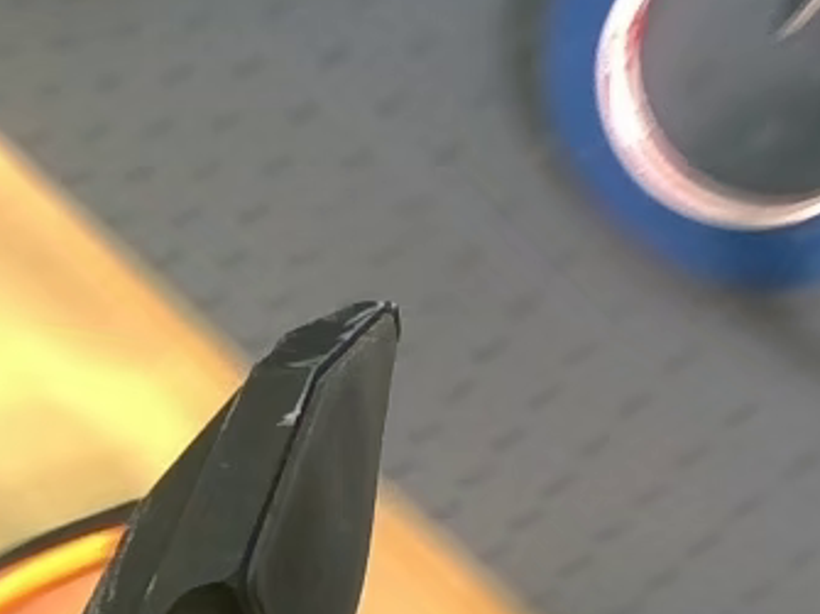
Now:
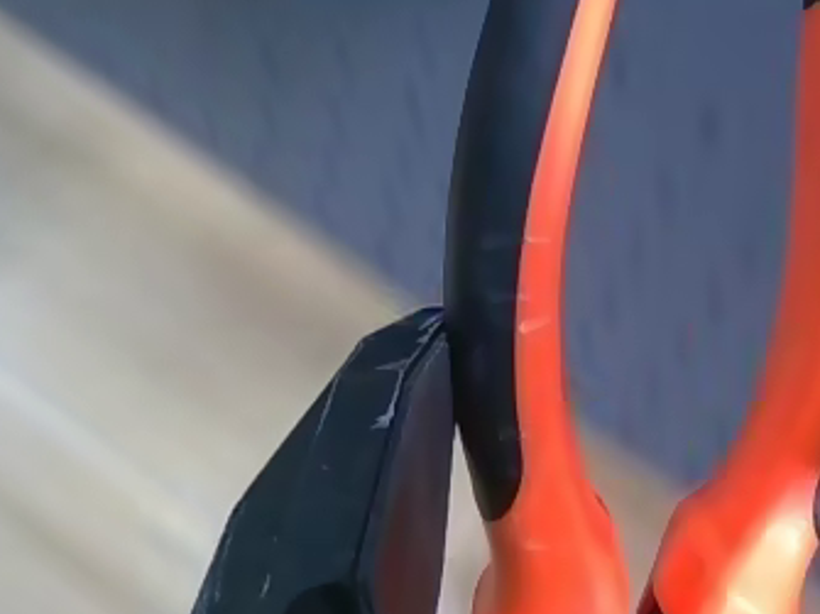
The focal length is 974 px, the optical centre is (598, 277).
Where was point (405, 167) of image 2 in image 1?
[160, 131]
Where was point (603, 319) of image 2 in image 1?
[297, 270]
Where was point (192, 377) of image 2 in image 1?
out of view
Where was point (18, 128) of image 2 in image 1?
out of view
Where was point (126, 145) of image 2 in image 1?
out of view
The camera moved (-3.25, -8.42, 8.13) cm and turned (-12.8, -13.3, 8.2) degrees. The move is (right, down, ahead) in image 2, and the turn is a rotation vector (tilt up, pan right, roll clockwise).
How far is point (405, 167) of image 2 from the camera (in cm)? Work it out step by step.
Match in image 1: (160, 131)
Lens distortion: small
Corrected for the turn = (160, 131) rotated by (12.8, 13.3, -8.2) degrees = (364, -34)
Parallax in y = -34 − 167 = -201 px
Pixels from centre = -34 − 277 = -311 px
Depth = (focal length × move down − pixels from centre × move ahead) ÷ parallax = (974 × (-8.42) − (-311) × 8.13) ÷ (-201) = (-8201.08 − (-2528.43)) ÷ (-201) = -5672.65 ÷ (-201) = 28.2 cm
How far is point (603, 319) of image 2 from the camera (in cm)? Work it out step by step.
Match in image 1: (297, 270)
Lens distortion: small
Corrected for the turn = (297, 270) rotated by (12.8, 13.3, -8.2) degrees = (515, 80)
Parallax in y = 80 − 319 = -239 px
Pixels from centre = 80 − 277 = -197 px
Depth = (focal length × move down − pixels from centre × move ahead) ÷ parallax = (974 × (-8.42) − (-197) × 8.13) ÷ (-239) = (-8201.08 − (-1601.61)) ÷ (-239) = -6599.47 ÷ (-239) = 27.6 cm
